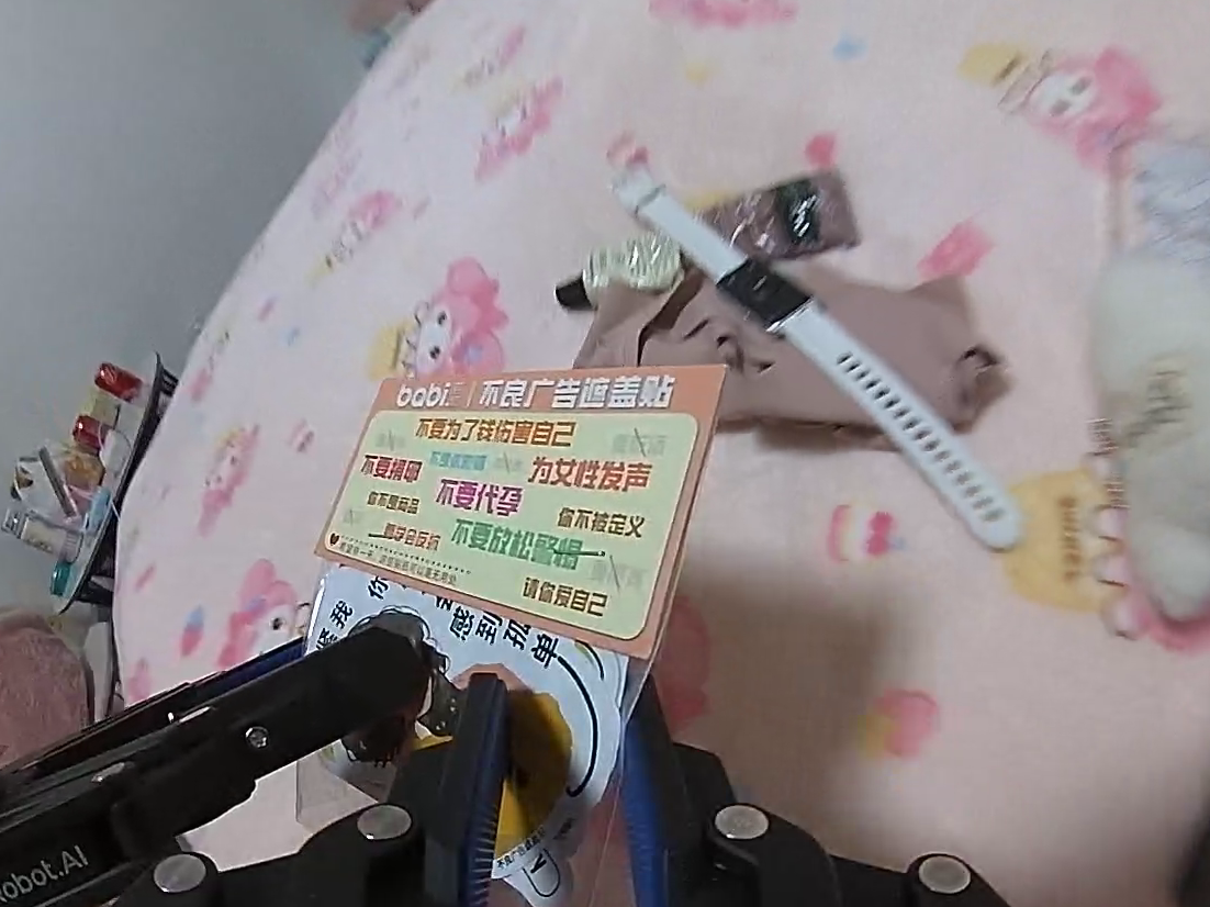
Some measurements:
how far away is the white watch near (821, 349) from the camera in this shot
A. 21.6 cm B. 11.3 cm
A. 21.6 cm

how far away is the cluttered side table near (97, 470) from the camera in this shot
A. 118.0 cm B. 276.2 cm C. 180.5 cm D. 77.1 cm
A. 118.0 cm

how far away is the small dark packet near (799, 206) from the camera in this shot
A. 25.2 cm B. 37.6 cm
A. 25.2 cm

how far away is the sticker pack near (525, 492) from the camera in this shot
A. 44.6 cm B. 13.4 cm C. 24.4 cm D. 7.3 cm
B. 13.4 cm

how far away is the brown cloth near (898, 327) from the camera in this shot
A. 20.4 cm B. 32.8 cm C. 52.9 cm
A. 20.4 cm

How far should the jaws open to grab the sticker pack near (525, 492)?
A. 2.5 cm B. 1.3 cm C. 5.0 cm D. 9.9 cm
C. 5.0 cm

